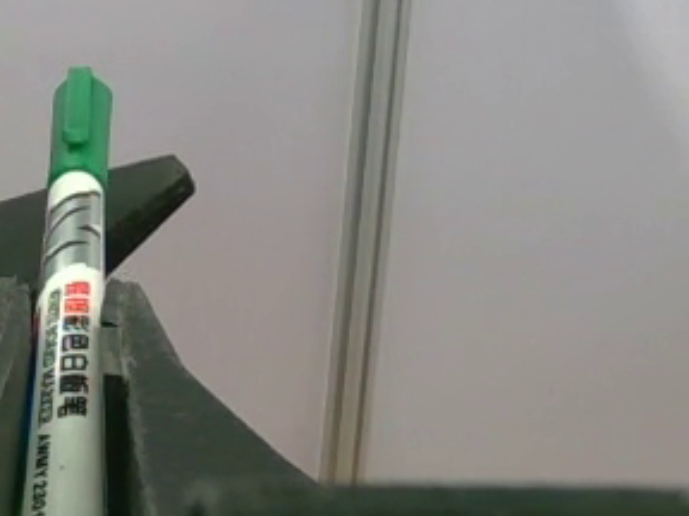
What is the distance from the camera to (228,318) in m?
0.853

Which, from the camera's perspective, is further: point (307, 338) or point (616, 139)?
point (307, 338)

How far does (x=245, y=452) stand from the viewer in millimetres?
88

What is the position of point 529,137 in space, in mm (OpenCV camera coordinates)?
(138, -95, 845)

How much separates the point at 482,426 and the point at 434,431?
0.047m

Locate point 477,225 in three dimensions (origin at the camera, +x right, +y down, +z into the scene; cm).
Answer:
(10.2, -2.8, 87.9)

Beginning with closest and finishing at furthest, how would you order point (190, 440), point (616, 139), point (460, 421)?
1. point (190, 440)
2. point (616, 139)
3. point (460, 421)

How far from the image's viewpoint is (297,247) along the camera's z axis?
2.941ft

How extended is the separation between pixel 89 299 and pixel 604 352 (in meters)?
0.718

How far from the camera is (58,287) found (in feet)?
0.450

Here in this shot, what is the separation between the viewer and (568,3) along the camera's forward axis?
81.6cm

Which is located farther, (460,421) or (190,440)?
(460,421)

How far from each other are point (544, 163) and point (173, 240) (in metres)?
0.290

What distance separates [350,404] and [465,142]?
25.6cm

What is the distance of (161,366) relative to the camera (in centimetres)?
10.9

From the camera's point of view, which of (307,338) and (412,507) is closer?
(412,507)

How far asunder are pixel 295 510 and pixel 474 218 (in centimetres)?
85.3

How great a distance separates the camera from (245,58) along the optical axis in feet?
2.690

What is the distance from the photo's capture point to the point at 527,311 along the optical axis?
85.5 centimetres

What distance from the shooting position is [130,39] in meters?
0.744

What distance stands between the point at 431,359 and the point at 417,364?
0.052 feet

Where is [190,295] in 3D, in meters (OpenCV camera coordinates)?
(-0.124, 0.030, 0.820)

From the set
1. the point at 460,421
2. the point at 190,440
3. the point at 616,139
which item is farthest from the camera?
the point at 460,421
